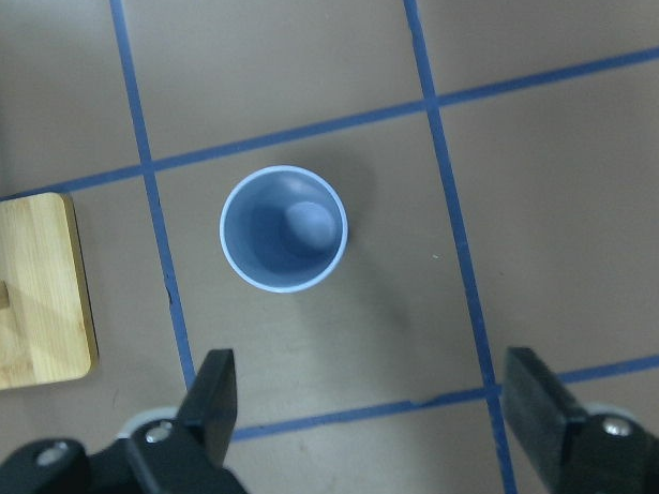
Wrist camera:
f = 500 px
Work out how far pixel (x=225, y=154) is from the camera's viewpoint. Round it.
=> about 0.41 meters
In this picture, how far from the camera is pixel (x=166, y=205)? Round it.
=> about 0.42 meters
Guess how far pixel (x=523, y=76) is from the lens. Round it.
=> about 0.39 meters
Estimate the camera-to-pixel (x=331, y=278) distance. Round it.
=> about 0.41 meters
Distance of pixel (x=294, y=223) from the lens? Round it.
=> about 0.41 meters
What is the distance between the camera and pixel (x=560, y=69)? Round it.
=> about 0.39 meters
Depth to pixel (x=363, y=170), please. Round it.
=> about 0.40 meters
